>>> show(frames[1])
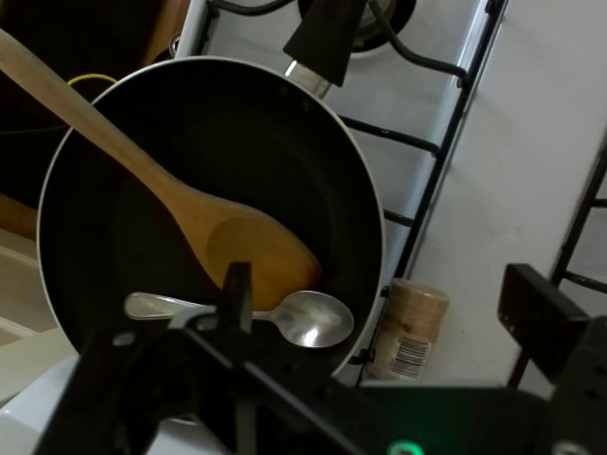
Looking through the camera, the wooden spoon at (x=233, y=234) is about 342mm away.
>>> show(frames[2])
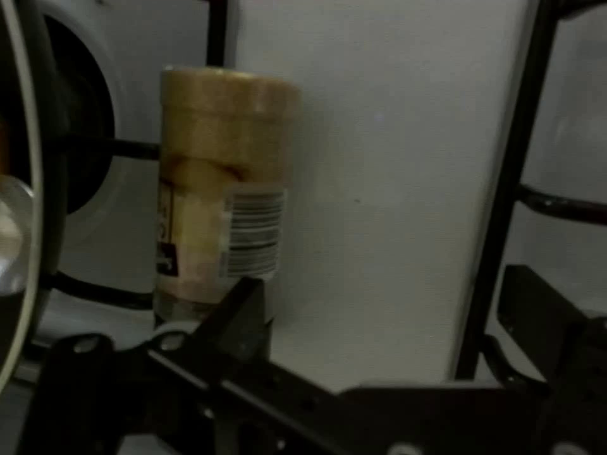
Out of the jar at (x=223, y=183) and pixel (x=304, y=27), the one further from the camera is pixel (x=304, y=27).
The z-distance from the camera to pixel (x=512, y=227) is 175mm.
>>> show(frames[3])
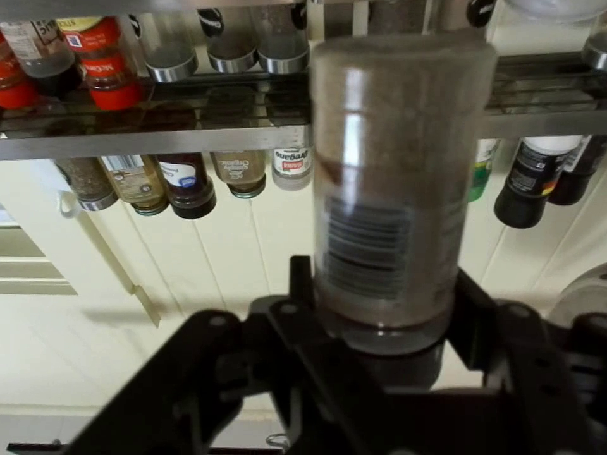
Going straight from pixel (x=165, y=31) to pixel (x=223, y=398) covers 350mm.
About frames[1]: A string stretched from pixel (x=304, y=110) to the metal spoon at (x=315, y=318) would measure 152mm.
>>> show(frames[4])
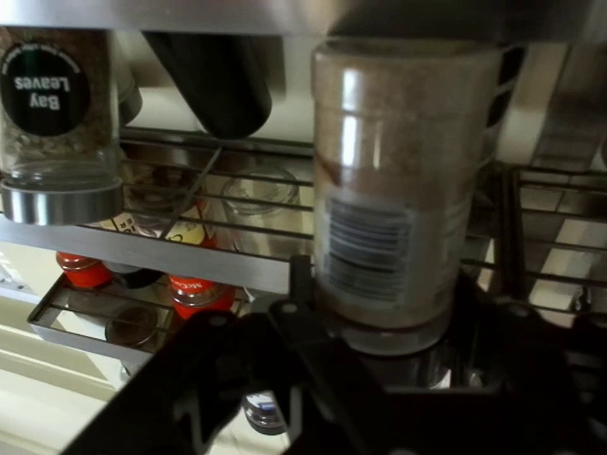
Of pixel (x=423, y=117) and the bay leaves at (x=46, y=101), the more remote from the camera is the bay leaves at (x=46, y=101).
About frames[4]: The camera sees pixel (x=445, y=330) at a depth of 141mm.
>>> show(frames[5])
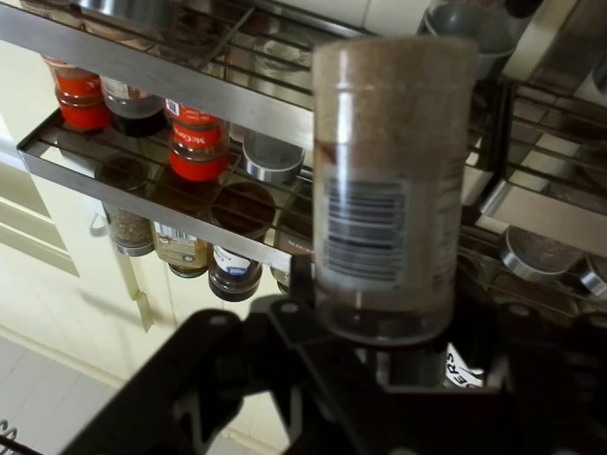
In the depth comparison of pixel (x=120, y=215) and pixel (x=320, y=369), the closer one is pixel (x=320, y=369).
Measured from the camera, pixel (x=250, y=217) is 350mm away.
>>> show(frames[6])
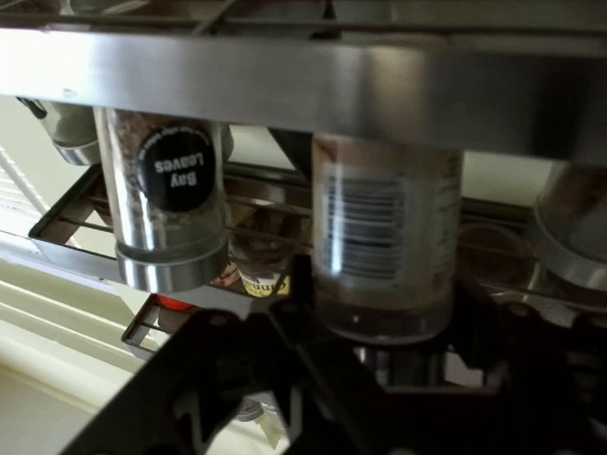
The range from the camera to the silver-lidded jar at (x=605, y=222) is 145mm.
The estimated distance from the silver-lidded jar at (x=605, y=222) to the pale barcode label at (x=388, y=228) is 75mm.
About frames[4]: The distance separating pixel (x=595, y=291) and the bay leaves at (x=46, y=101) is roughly 222mm.
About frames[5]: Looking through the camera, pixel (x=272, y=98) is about 226mm away.
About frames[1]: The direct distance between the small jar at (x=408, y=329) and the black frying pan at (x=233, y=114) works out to 211mm.
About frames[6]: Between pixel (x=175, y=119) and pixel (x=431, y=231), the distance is 84mm.
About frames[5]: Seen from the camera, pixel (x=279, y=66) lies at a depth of 258mm.
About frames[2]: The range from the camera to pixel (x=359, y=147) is 179mm.
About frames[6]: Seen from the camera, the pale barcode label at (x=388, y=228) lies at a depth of 119mm.
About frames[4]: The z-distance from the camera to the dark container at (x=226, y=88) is 199mm.
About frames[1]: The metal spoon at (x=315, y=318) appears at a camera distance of 340mm.
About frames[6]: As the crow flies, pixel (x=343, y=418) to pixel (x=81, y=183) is 264mm.
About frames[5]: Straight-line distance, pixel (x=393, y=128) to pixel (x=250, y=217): 247mm.
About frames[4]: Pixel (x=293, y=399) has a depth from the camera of 106mm.
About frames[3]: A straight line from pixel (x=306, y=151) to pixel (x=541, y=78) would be 216mm long.
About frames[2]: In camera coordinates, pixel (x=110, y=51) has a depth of 200mm.
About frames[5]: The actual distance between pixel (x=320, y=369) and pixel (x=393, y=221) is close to 46mm.
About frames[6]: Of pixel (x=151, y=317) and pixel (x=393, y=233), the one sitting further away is pixel (x=151, y=317).
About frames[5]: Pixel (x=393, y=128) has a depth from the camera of 112mm.
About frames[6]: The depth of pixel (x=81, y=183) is 288mm.
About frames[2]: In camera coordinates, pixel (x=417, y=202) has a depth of 177mm.
